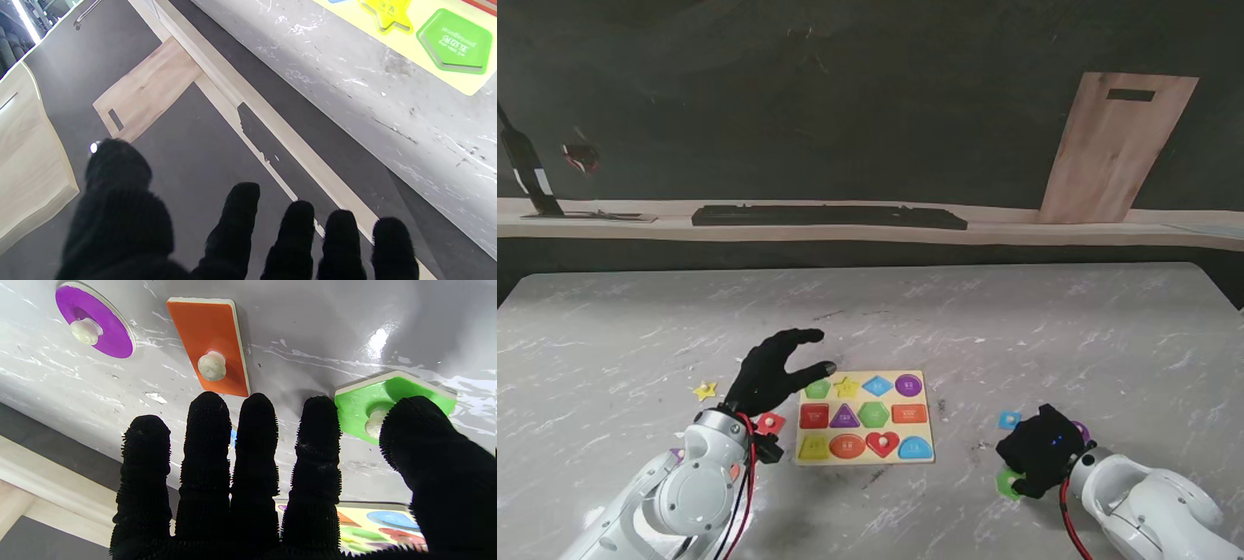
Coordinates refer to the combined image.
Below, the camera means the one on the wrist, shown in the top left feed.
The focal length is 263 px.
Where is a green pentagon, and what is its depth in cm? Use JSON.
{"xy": [455, 42], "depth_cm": 16.5}
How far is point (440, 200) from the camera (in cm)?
38.2
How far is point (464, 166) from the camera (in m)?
0.267
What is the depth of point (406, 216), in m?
0.443
